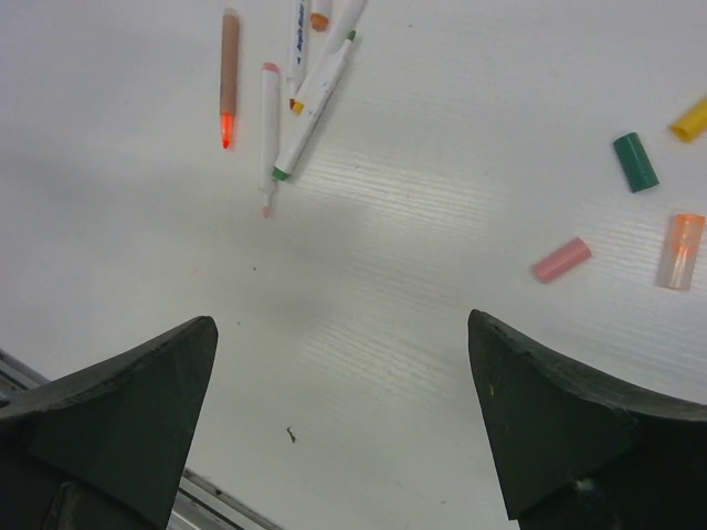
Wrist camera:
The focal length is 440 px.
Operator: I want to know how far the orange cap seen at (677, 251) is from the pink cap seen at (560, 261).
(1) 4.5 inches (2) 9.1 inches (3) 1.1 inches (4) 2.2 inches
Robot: 4
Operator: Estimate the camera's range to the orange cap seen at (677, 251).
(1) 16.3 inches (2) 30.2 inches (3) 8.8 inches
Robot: 3
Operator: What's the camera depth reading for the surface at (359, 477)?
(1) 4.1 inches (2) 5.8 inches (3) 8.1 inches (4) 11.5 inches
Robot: 4
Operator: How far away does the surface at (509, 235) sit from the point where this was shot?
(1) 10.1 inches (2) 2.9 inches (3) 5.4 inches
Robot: 1
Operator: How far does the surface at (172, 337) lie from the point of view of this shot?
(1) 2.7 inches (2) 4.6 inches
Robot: 2
